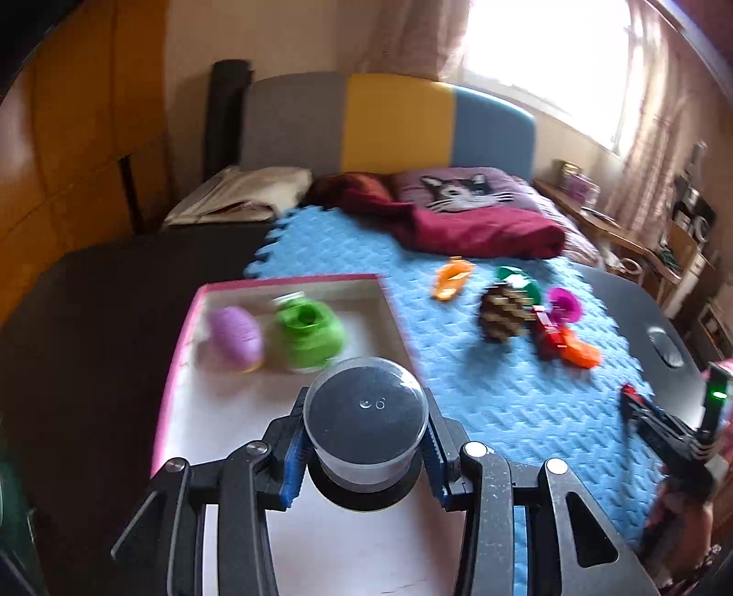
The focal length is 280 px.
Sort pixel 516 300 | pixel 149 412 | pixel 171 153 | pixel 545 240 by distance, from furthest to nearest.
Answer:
pixel 171 153 > pixel 545 240 > pixel 516 300 > pixel 149 412

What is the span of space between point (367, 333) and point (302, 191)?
57.1cm

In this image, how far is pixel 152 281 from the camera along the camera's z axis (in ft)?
1.069

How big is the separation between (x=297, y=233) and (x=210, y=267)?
0.453ft

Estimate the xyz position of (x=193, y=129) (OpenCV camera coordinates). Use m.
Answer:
(-0.791, -0.886, 0.901)

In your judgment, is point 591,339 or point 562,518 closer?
point 562,518

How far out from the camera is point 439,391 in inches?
8.96

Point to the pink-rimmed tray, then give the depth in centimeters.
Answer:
[229, 412], 19.2 centimeters

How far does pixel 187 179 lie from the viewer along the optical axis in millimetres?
1057

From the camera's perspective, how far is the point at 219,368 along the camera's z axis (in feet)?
0.718

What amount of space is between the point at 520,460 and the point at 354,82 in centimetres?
106.7

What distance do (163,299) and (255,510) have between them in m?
0.349

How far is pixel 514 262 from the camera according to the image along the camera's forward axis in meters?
0.410

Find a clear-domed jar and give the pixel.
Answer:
(365, 420)

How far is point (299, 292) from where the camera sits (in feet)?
0.841

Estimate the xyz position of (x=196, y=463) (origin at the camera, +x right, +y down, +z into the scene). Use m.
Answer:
(-0.121, 0.103, 0.158)

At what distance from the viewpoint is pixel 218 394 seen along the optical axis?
20.1 centimetres

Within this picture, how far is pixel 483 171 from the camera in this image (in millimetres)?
770

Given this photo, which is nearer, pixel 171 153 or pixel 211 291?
pixel 211 291
